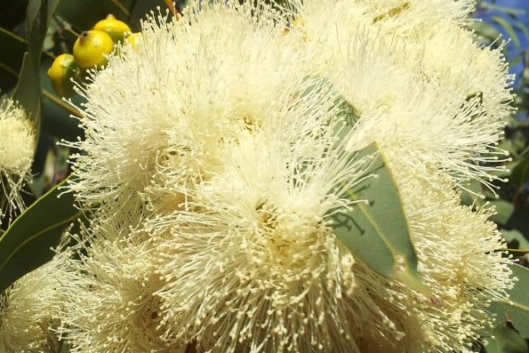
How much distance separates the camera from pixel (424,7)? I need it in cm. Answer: About 26.5 cm from the camera.
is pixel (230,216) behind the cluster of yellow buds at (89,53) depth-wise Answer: Nope
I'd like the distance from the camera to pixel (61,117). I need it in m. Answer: Looks like 0.298 m.
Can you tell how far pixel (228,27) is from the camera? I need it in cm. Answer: It's roughly 21.6 cm from the lens.
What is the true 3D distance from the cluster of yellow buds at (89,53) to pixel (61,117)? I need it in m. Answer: Straight line: 0.046 m.
